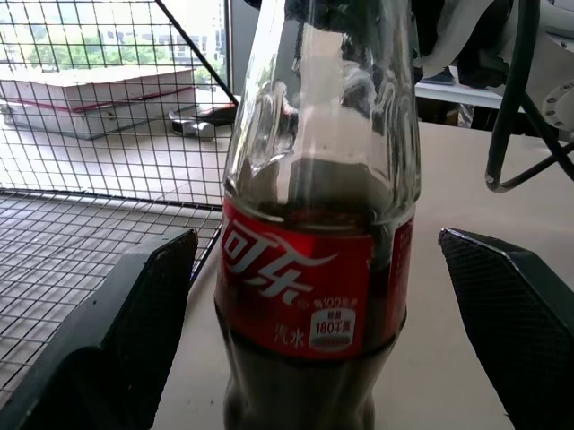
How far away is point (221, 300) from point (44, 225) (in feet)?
0.762

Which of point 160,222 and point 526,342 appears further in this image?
point 160,222

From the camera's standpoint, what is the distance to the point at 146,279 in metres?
0.070

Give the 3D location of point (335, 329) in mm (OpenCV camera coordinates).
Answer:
(10, 25, 77)

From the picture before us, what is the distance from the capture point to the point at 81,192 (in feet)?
0.966

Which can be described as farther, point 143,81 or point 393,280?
point 143,81

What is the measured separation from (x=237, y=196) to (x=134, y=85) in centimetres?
48.1

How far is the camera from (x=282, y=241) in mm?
71

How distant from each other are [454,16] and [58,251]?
0.265 metres

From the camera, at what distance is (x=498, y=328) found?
71 mm

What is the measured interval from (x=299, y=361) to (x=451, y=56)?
184 millimetres

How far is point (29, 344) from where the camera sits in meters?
0.160

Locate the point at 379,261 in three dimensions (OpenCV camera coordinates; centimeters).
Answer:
(2.0, 1.0, 7.8)

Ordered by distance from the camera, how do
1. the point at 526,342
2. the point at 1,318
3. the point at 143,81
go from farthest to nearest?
the point at 143,81 → the point at 1,318 → the point at 526,342

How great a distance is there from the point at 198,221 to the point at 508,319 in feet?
0.745

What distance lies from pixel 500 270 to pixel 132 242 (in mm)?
224

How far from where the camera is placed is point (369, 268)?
3.02 inches

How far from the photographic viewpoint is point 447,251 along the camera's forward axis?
0.314ft

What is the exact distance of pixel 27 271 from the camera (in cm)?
20.6

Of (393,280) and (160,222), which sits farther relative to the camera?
(160,222)

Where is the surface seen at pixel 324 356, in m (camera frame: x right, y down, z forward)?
(0.008, 0.031, 0.079)

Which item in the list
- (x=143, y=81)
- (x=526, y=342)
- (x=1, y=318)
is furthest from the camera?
(x=143, y=81)

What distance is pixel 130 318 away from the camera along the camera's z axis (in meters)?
0.062
